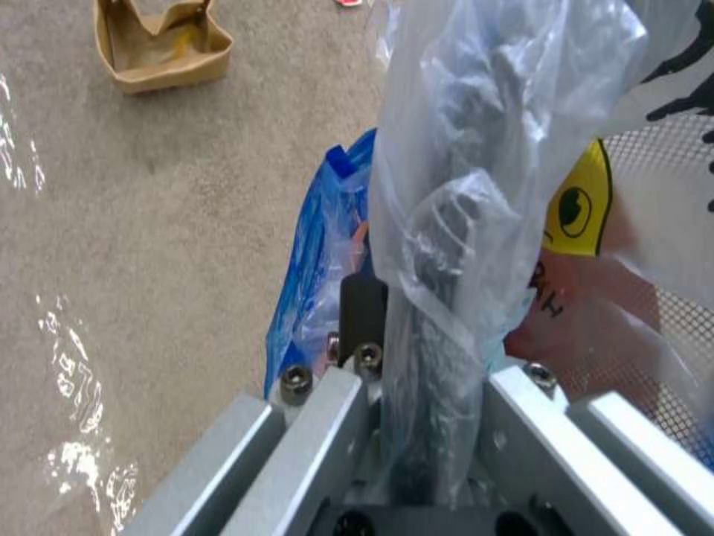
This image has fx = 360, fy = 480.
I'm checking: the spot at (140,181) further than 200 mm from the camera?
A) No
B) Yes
B
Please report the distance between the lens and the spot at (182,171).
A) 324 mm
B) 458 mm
B
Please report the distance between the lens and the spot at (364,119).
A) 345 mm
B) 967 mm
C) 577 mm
C
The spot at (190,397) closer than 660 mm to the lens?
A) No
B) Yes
B
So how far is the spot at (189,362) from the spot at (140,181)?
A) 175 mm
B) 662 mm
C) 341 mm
A
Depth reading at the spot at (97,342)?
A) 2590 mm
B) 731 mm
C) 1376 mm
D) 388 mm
D
